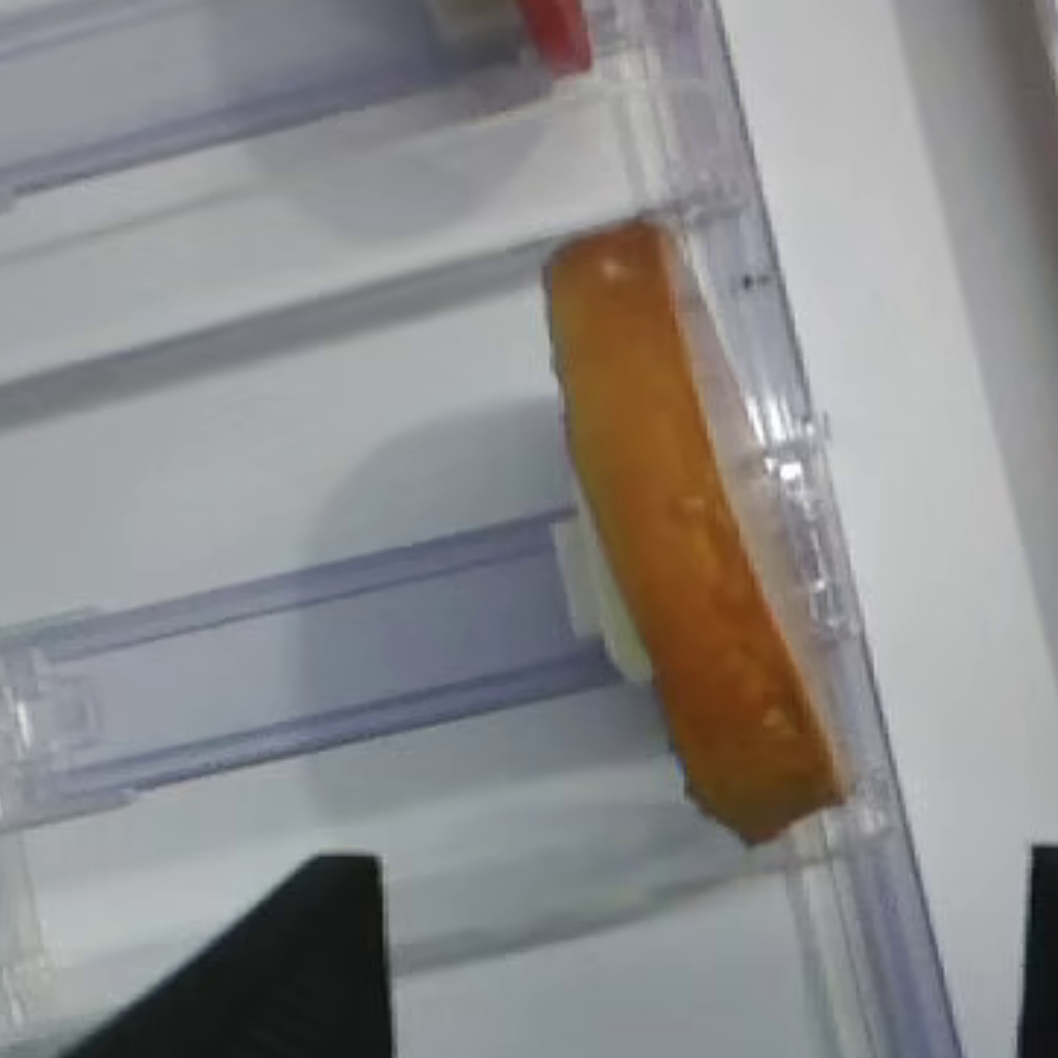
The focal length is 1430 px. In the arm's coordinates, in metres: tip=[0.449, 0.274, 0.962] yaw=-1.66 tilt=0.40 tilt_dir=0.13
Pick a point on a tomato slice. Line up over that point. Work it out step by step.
Tomato slice: pixel (565, 51)
Going straight down, the gripper lands at: (749, 835)
Gap right in the image ≈ -0.031 m
Gap up in the image ≈ 0.122 m
Image right, in the arm's axes = (cos(yaw), sin(yaw)) = (cos(-1.66), sin(-1.66)) = (-0.089, -0.996)
Image up, in the arm's axes = (-sin(yaw), cos(yaw)) = (0.996, -0.089)
Move = gap right × image right + gap up × image up = -0.031 × (-0.089, -0.996) + 0.122 × (0.996, -0.089) = (0.124, 0.020) m
Target = tip + move = (0.449, 0.274) + (0.124, 0.020) = (0.573, 0.294) m
Distance to move = √(0.124² + 0.020²) = 0.126 m
Lined up before the move (within 0.02 m)? 0.126 ≥ 0.02, so no
